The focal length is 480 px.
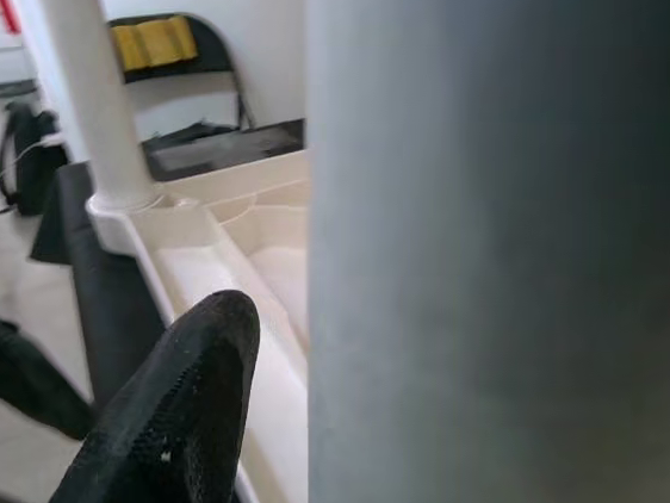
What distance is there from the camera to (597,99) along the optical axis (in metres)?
0.062

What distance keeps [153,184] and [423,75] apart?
1.120 ft

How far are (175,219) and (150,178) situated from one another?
55 millimetres

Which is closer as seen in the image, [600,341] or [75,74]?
[600,341]

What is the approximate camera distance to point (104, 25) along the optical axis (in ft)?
1.115

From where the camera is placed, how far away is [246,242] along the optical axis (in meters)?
0.365

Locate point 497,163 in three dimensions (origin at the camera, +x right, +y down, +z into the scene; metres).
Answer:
(0.018, -0.010, 0.054)

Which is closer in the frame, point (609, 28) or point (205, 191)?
point (609, 28)

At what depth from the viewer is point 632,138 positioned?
6.2 cm

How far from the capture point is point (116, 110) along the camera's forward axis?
358 mm

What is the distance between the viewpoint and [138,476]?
5.8 cm

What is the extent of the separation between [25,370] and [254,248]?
19.6cm

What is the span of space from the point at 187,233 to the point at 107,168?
0.083 meters

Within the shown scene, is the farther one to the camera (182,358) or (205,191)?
(205,191)

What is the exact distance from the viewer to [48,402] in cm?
19.8

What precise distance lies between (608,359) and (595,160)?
25mm

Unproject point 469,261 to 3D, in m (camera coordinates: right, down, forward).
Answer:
(0.016, 0.001, 0.059)

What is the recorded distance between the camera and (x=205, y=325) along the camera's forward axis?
80 mm

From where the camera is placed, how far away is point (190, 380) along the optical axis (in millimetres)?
69

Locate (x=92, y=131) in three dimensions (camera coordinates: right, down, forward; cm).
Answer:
(-17.4, -8.6, 34.4)
